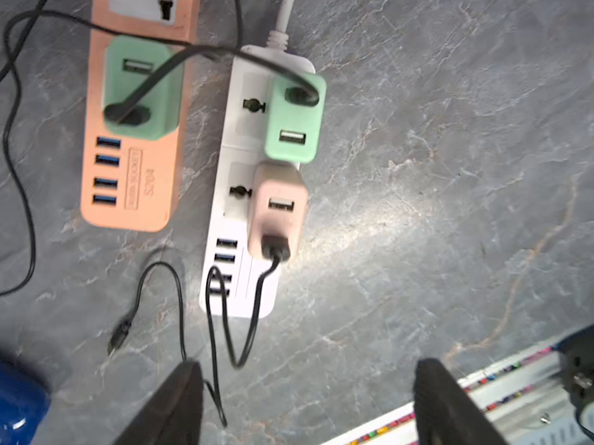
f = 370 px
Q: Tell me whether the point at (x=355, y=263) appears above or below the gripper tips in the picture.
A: Above
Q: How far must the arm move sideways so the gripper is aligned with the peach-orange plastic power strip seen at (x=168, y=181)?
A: 7.6 cm left
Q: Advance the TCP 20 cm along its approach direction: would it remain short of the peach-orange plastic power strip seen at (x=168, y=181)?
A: No
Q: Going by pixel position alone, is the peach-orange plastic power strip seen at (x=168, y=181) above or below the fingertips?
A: Above
